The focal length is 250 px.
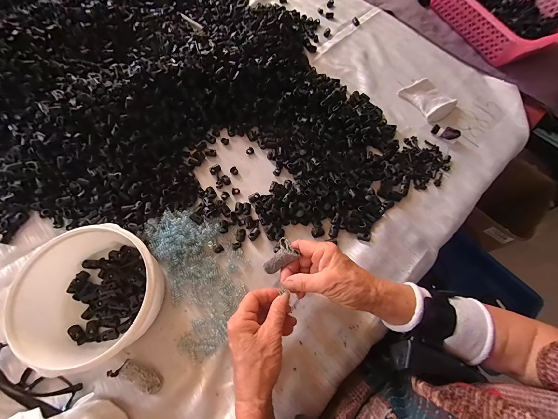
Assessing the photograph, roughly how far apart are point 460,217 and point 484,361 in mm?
211

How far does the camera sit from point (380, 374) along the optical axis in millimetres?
340

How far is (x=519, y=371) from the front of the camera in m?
0.26

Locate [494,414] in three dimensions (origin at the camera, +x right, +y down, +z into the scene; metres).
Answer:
(0.175, 0.167, 0.207)

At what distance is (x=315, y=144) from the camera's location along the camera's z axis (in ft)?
1.49

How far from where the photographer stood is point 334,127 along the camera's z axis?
1.499 ft

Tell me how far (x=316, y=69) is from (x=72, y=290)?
57.6 centimetres

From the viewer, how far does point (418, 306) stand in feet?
0.92

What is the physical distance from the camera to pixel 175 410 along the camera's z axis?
1.047 ft

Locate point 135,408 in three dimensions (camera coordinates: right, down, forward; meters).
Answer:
(-0.180, 0.250, 0.318)

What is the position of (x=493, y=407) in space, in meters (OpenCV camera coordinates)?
(0.179, 0.165, 0.211)

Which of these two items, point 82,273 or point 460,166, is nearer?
point 82,273

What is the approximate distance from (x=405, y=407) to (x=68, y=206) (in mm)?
532

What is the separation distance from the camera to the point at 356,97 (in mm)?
492

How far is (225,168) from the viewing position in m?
0.45

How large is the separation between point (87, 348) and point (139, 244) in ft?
0.51

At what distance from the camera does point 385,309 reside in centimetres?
29.1

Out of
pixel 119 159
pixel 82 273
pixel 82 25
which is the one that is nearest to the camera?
pixel 82 273

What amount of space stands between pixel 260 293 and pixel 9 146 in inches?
18.63

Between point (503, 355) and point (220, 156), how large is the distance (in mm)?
462

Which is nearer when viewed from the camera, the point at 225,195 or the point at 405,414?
the point at 405,414

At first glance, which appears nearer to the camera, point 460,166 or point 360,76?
point 460,166

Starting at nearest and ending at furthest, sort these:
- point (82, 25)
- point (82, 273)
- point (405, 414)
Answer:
point (405, 414), point (82, 273), point (82, 25)
